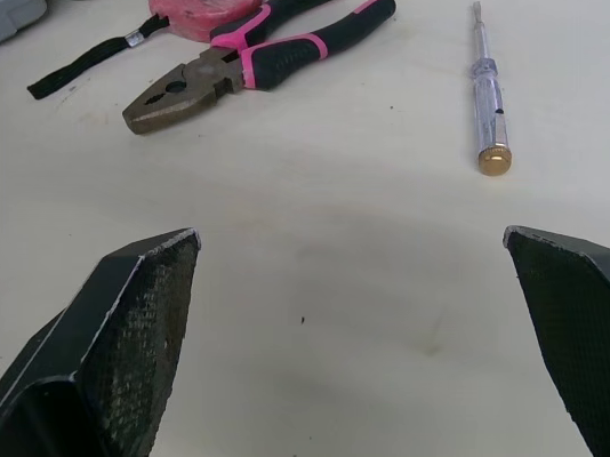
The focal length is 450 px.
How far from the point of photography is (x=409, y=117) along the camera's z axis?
0.200 meters

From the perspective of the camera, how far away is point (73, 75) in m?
0.225

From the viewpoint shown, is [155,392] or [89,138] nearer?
[155,392]

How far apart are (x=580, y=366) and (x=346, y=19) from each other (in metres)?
0.208

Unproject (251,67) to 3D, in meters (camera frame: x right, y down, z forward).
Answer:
(-0.026, -0.077, 0.212)

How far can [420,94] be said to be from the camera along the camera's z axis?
208 mm

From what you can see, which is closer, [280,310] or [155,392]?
[155,392]

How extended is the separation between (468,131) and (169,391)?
0.542 feet

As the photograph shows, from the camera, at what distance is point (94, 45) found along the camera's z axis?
238mm

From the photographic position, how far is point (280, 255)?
16.1 cm

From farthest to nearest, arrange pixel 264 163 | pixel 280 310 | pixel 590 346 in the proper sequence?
pixel 264 163 → pixel 280 310 → pixel 590 346

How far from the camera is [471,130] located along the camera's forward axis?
195mm

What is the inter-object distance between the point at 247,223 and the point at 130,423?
10.9 centimetres

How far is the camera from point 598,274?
0.229ft

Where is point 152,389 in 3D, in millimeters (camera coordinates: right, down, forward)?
(-25, 26, 73)

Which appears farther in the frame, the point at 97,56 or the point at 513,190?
the point at 97,56

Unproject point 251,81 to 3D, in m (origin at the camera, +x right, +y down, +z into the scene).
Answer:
(-0.026, -0.071, 0.213)

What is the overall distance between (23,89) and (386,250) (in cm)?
19.2

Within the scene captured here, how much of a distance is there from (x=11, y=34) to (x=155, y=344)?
25.2 cm

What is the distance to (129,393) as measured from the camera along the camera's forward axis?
66mm

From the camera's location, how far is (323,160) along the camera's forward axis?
7.36 inches

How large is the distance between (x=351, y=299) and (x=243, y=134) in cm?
9.0

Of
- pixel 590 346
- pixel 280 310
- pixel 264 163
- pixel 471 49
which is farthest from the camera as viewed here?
pixel 471 49
